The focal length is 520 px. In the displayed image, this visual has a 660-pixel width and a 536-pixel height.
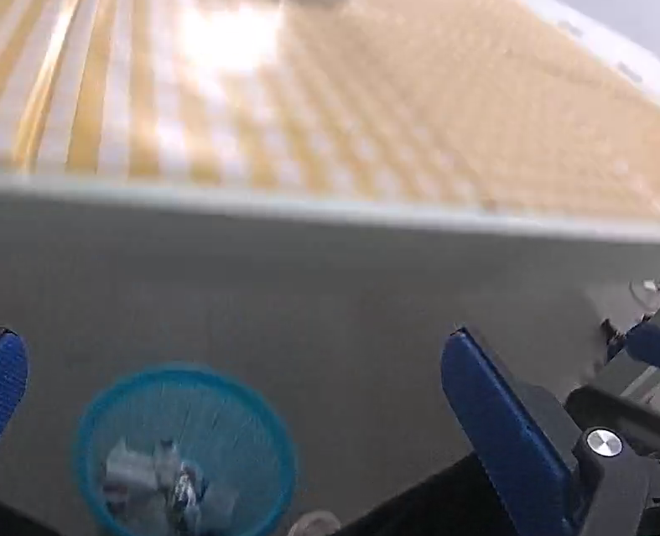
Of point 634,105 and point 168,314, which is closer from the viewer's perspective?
point 634,105

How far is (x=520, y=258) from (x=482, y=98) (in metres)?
0.151

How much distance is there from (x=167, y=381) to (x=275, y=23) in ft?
1.584

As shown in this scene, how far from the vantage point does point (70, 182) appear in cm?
14.4

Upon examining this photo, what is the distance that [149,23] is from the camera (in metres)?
0.248

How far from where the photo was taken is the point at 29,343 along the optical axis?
824 mm

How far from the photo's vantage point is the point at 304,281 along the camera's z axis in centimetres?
19.8

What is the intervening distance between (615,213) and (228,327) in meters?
0.851

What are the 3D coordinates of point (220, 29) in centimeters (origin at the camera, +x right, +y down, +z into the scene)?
(-6.1, -13.8, 27.0)

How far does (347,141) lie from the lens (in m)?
0.221

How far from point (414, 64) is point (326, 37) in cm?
6.6

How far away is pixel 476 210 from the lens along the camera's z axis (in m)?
0.218

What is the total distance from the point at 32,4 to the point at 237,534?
669mm

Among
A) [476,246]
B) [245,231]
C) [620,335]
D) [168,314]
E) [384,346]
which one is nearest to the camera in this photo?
[245,231]

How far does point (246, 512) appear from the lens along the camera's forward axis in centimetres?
66.4

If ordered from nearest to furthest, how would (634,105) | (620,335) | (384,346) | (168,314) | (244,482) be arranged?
(634,105) < (244,482) < (168,314) < (384,346) < (620,335)

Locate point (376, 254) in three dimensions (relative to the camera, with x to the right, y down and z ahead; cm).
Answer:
(1.8, -0.5, 19.9)

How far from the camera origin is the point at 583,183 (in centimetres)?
29.0

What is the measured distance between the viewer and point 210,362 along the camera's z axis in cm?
95.4

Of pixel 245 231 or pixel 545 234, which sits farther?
pixel 545 234

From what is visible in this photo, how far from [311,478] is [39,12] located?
0.824m

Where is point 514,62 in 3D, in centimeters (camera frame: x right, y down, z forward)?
(19.0, -19.3, 45.9)

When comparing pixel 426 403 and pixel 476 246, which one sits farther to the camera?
pixel 426 403
